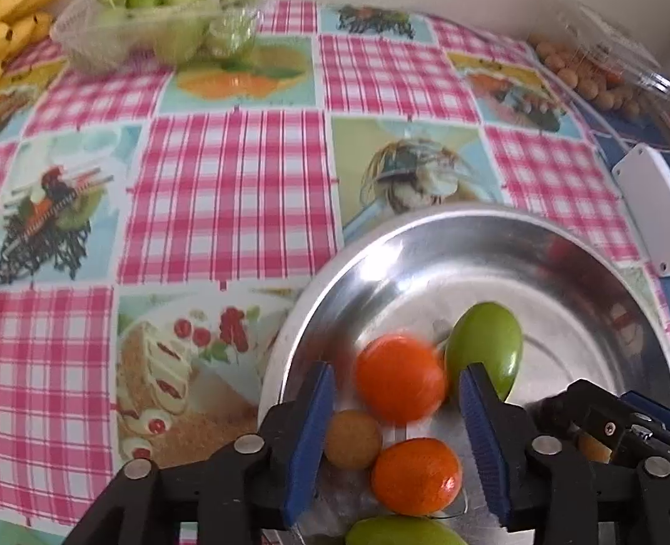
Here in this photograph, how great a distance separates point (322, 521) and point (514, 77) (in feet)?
1.318

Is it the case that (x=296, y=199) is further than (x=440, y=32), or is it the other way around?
(x=440, y=32)

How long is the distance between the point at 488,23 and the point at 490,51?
65mm

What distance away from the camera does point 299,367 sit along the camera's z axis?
0.151 m

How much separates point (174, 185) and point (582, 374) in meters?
0.269

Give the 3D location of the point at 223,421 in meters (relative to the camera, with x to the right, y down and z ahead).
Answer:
(-0.053, 0.067, 0.162)

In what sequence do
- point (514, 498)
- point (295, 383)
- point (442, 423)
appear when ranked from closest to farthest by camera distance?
point (514, 498), point (295, 383), point (442, 423)

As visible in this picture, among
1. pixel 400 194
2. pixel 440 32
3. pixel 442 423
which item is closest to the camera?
pixel 442 423

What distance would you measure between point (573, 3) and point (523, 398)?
436mm

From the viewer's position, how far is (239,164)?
225 millimetres

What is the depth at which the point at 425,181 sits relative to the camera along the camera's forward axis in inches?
9.35

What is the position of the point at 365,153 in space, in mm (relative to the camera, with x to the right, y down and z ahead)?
(19, -77, 241)

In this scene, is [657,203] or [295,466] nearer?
[295,466]

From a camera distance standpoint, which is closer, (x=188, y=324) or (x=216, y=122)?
(x=188, y=324)

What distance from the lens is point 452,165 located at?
0.814 ft

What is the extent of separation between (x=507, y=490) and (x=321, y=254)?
157 mm

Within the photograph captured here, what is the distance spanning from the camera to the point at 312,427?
0.298ft

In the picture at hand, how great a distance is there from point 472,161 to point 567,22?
0.236 metres

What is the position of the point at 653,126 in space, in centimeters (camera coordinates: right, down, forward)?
(42.0, -20.1, 35.7)

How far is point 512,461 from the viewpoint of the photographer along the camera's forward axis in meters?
0.070

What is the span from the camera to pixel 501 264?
207 mm

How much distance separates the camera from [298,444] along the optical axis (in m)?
0.082

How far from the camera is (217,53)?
0.835 feet
